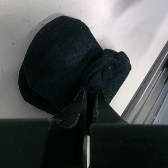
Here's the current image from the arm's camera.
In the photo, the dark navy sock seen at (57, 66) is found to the left of the gripper.
